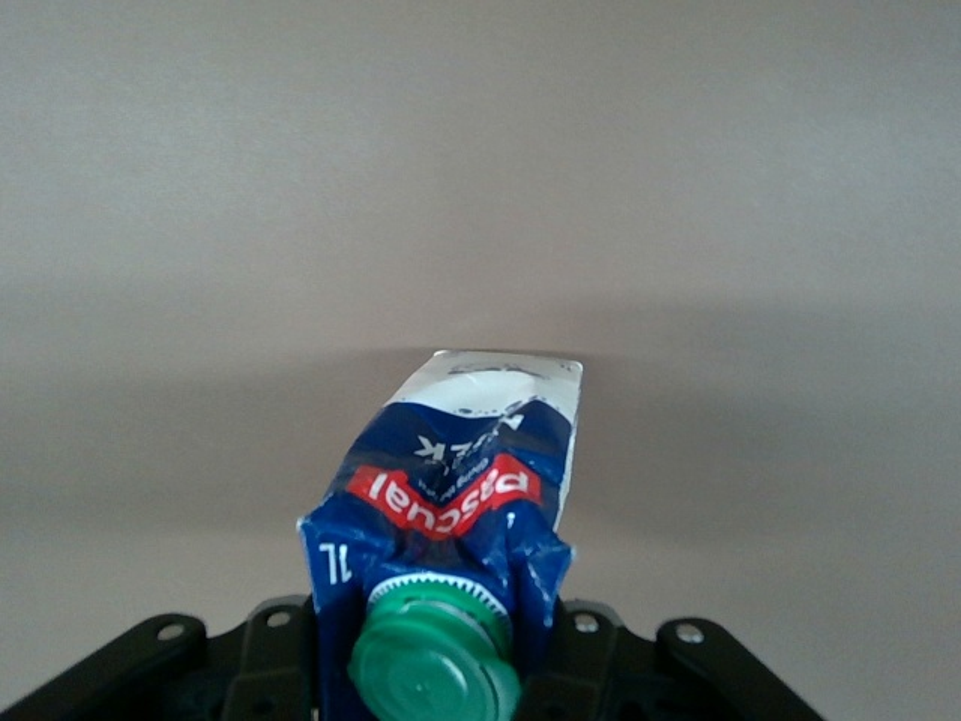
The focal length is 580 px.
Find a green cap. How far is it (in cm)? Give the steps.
Position in the image: (431, 646)
Edge pixels: (353, 650), (508, 650)
Size in pixels = 508 − 353 = 155 px
Real size ≈ 2.8 cm
Depth = focal length × real size ÷ size in pixels = 580 × 2.8 ÷ 155 = 10.5 cm
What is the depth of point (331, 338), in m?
0.325
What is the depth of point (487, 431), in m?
0.150
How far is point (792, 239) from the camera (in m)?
0.311
